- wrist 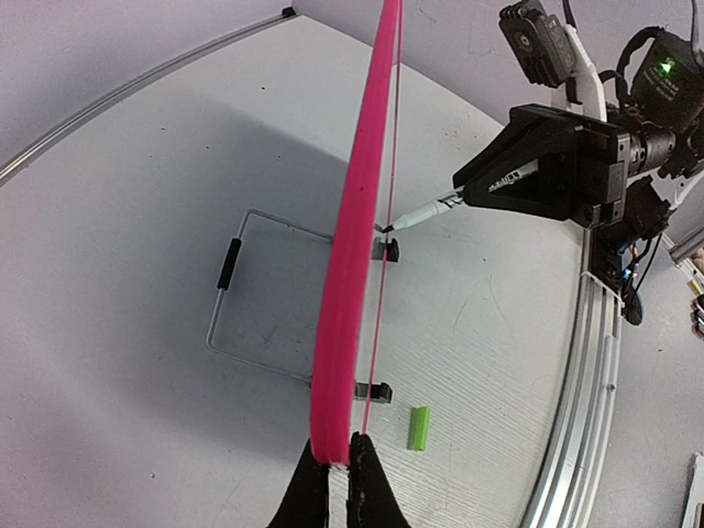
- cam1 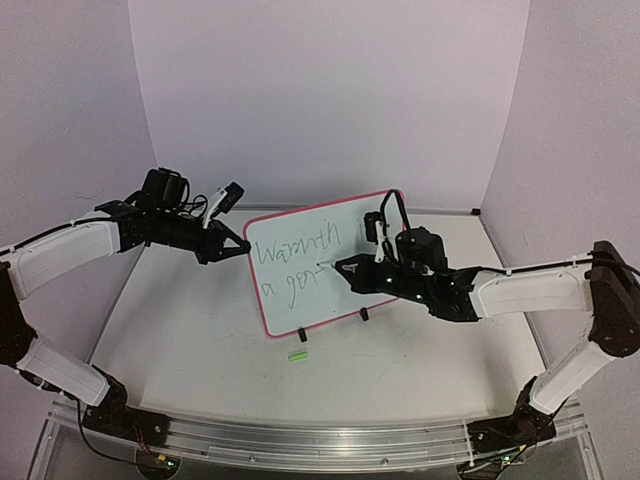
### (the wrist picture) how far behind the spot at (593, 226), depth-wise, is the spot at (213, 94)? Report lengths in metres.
0.281

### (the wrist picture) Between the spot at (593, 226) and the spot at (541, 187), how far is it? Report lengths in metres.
0.044

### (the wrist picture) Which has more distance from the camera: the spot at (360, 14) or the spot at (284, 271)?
spot at (360, 14)

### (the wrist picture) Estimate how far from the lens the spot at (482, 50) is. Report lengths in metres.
0.604

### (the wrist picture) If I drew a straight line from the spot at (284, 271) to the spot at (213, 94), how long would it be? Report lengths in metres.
0.305

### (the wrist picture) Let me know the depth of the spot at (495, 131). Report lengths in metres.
0.635

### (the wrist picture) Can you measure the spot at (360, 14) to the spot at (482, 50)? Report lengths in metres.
0.266

